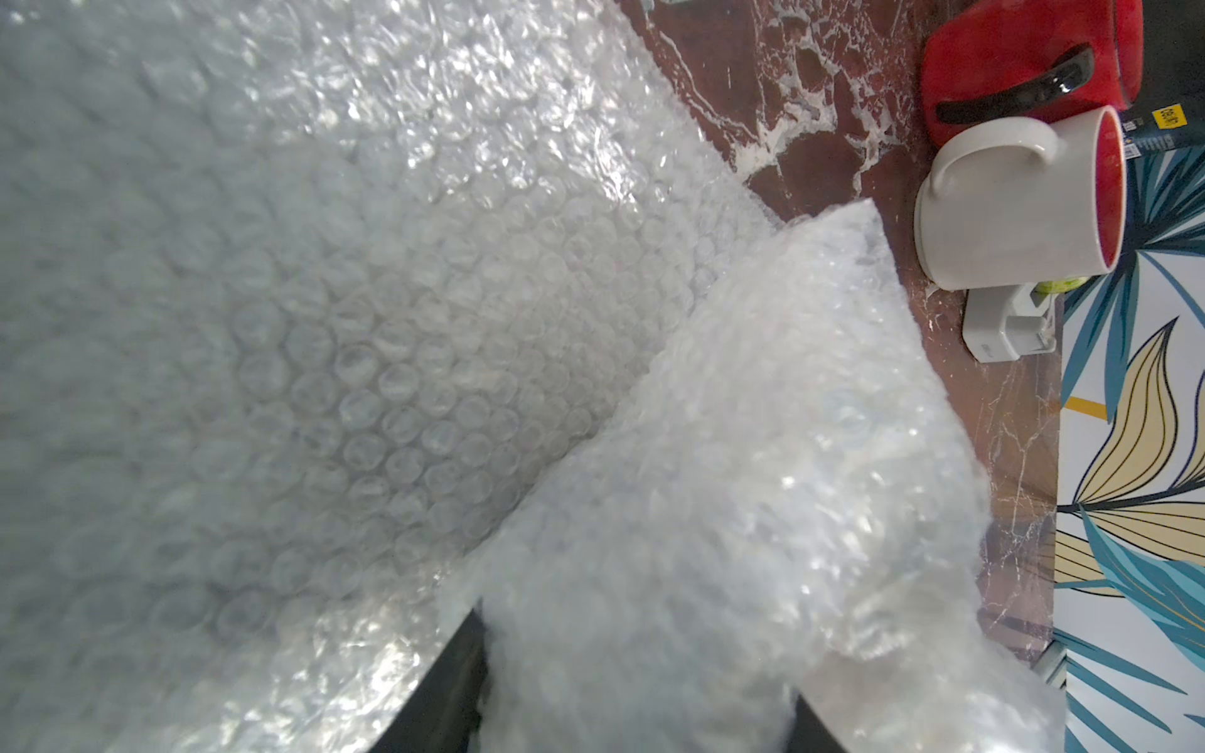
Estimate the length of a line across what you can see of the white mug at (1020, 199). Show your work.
Physical span: about 9.3 cm
Edges: (1011, 117), (1029, 281)
Span in pixels = sqrt((1029 - 1011)^2 + (281 - 117)^2) = 165 px
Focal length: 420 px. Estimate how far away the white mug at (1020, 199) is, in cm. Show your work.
Distance = focal length * physical span / span in pixels = 420 * 9.3 / 165 = 23.7 cm
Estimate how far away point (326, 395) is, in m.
0.105
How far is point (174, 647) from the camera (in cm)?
9.3
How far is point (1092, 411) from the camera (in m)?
0.515
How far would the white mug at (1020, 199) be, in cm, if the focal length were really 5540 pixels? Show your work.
Distance = focal length * physical span / span in pixels = 5540 * 9.3 / 165 = 312.3 cm
